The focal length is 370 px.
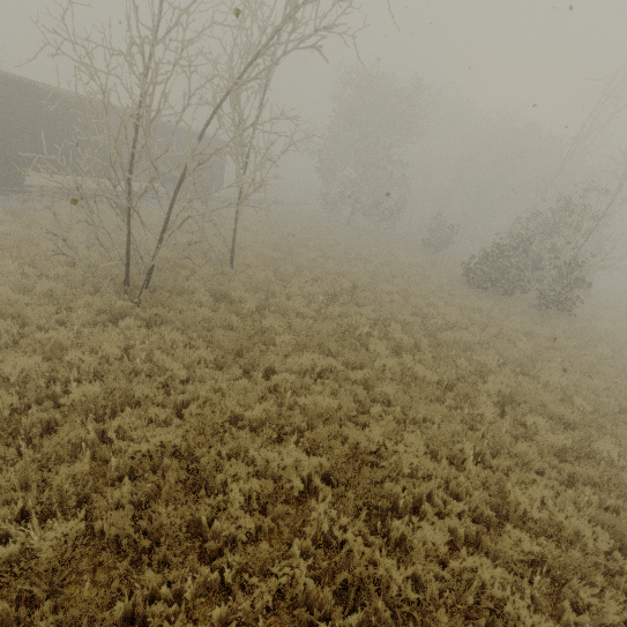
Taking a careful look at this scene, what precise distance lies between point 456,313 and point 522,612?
1115cm

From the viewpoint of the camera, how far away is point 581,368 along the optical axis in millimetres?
11635

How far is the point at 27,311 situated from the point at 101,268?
3628 millimetres

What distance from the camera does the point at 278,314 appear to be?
11.0 meters

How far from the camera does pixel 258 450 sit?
537cm

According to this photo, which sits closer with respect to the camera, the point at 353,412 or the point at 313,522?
the point at 313,522

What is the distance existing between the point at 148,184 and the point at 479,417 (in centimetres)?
913

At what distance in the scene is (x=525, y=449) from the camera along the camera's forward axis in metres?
6.54

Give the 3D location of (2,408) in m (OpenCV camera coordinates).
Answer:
(-4.42, 1.36, 5.41)

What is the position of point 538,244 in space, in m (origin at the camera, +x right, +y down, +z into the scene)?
(11.88, -3.64, 19.12)

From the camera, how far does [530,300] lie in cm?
2039

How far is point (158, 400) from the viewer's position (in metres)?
6.14

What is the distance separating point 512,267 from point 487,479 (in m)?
18.0

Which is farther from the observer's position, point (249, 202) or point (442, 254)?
point (249, 202)

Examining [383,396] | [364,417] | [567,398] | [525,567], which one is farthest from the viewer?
[567,398]

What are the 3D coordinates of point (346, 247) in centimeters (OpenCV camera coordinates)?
(230, -443, 2505)

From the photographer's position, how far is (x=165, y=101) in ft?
27.0

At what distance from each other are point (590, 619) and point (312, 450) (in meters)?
4.14

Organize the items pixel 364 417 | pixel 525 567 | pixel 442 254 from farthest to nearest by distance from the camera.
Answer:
1. pixel 442 254
2. pixel 364 417
3. pixel 525 567

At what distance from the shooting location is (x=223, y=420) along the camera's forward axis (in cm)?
612

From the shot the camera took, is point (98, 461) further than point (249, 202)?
No

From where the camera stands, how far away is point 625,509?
603cm

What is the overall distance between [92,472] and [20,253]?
10854 mm
